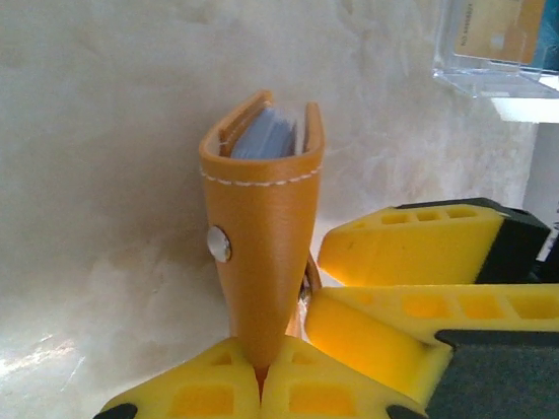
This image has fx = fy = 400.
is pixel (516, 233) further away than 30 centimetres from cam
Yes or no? No.
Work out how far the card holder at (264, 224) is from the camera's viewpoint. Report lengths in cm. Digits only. 6.6
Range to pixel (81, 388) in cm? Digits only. 11.2
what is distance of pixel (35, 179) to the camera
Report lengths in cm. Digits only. 9.3
